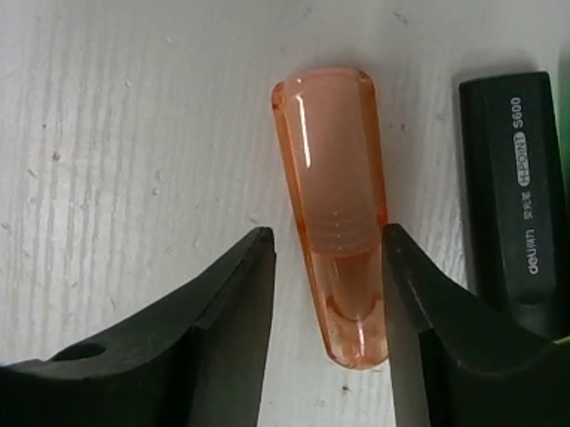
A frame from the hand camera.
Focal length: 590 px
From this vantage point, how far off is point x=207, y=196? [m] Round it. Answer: Approximately 0.17 meters
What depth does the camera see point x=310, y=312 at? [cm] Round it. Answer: Approximately 17 centimeters
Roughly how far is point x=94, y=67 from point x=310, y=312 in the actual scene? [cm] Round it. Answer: Approximately 9 centimeters
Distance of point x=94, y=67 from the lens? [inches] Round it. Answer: Approximately 6 inches
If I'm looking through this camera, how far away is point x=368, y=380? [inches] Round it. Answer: Approximately 7 inches
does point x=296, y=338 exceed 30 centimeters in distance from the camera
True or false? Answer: False
